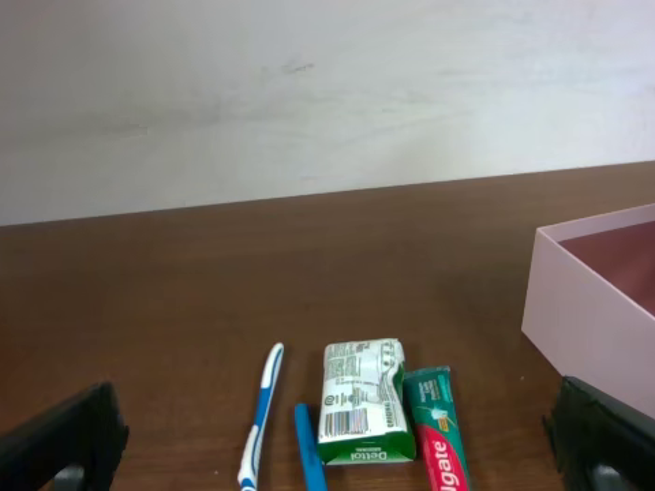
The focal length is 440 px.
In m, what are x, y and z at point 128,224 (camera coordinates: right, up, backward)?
(-0.271, 0.029, -0.611)

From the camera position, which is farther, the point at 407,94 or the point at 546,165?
the point at 546,165

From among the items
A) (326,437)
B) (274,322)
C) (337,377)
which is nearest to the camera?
(326,437)

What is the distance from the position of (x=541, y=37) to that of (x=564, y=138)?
13.7 centimetres

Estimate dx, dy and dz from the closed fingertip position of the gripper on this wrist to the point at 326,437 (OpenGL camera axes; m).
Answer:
(-0.002, -0.075, -0.155)

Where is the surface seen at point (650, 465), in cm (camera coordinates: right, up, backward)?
(4.9, -3.3, -6.4)

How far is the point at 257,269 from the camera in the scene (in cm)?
47.1

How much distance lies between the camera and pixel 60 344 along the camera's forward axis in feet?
1.308

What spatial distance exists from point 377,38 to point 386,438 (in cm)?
45.3

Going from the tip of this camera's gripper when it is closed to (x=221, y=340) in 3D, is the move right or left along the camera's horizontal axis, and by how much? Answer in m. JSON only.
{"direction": "left", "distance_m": 0.091}

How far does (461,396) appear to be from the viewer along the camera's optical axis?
29.9 centimetres

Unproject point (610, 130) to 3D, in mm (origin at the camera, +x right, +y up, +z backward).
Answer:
(378, 154, -576)

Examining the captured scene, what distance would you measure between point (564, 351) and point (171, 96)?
51.5cm

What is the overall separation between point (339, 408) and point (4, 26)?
0.582 metres

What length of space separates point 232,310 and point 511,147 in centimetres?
42.5

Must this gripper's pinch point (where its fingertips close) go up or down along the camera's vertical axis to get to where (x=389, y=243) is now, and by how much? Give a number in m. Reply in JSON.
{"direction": "up", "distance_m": 0.036}

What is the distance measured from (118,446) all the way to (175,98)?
540mm

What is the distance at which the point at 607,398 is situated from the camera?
0.260 feet

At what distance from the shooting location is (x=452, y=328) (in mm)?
358

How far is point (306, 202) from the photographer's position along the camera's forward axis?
60.4cm

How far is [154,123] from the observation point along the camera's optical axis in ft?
1.894

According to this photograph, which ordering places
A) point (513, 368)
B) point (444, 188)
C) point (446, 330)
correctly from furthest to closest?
point (444, 188)
point (446, 330)
point (513, 368)

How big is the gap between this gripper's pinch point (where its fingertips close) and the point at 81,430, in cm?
4.9

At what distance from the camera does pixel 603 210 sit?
1.612 ft

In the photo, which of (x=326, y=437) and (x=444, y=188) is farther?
(x=444, y=188)

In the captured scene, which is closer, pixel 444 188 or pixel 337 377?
pixel 337 377

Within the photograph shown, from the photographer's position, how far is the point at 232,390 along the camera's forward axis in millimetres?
327
